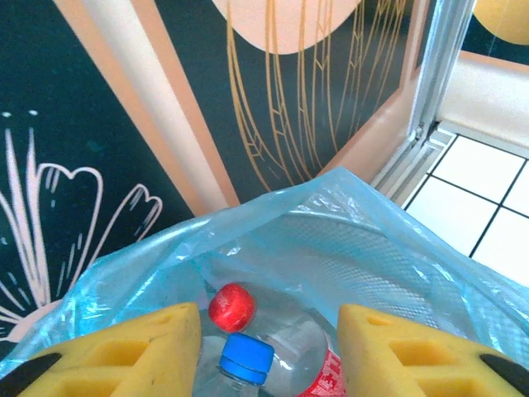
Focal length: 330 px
gripper opening for the red cap: 2.9cm
Euclidean the red cap at x=232, y=306–the light-blue bag at x=326, y=240: 7.5cm
the red cap depth: 21.1cm
